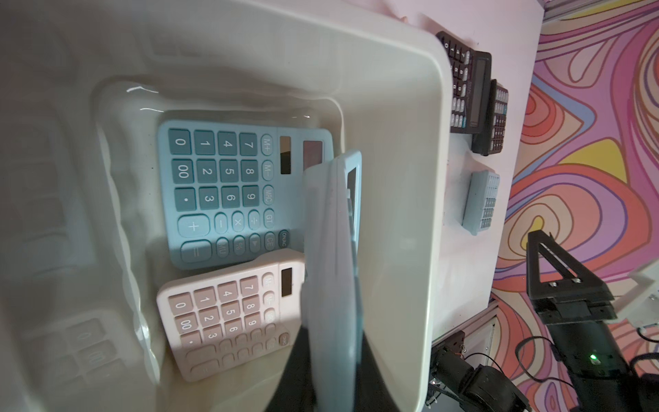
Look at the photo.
Range to the spot at pixel [140, 101]?
[1] 0.18 meters
[2] 0.30 meters
[3] 0.53 meters
=> [1] 0.18 meters
Q: distance between the spot at pixel [452, 237] and the spot at pixel [242, 351]?
[1] 0.29 meters
[2] 0.43 meters
[3] 0.20 meters
=> [2] 0.43 meters
Check whether the spot at pixel [242, 351] lies at a greater depth than the spot at pixel [456, 159].
[1] Yes
[2] No
=> [2] No
Where along the depth axis is the spot at pixel [97, 99], counting from the camera?
[1] 0.16 meters
[2] 0.33 meters
=> [1] 0.16 meters
